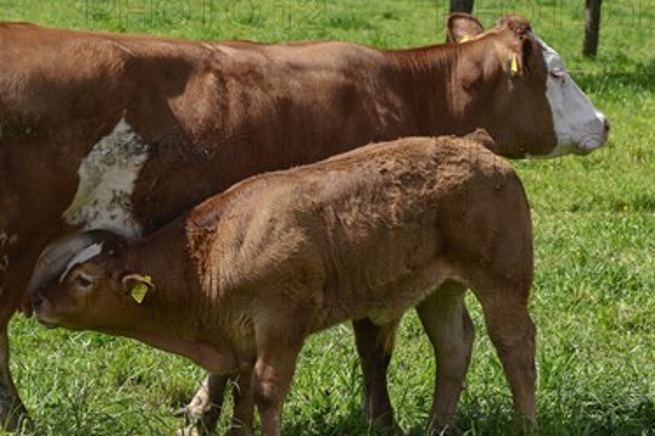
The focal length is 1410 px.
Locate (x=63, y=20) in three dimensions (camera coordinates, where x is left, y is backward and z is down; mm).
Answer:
(4184, -22187, -3144)

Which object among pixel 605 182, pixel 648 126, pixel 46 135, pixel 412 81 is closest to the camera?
pixel 46 135

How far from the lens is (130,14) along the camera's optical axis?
22269 millimetres

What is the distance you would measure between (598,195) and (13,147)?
7.19 metres

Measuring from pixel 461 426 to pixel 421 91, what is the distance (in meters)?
1.68

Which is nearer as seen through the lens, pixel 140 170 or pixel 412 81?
pixel 140 170

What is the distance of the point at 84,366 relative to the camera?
23.4 feet

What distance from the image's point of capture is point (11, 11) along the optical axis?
2333cm

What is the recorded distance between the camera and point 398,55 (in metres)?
7.01

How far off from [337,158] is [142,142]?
855 mm

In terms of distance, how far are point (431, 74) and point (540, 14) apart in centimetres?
2219

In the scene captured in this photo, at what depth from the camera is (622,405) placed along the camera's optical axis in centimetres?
673

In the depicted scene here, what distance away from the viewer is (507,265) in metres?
6.14

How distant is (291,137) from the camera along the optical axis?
21.1ft

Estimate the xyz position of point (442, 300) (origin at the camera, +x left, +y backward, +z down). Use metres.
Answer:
(-0.53, -6.60, 0.38)

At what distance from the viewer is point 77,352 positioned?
741 centimetres

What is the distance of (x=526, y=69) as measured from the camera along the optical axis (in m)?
7.24

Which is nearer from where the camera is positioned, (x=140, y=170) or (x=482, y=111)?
(x=140, y=170)

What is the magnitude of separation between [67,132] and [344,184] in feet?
3.88

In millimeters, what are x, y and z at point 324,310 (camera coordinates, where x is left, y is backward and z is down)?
(11, -5954, 391)

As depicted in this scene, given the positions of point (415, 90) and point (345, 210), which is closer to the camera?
point (345, 210)

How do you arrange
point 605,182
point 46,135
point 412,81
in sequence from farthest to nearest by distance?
point 605,182 > point 412,81 > point 46,135

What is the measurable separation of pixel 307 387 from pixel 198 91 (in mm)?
1636
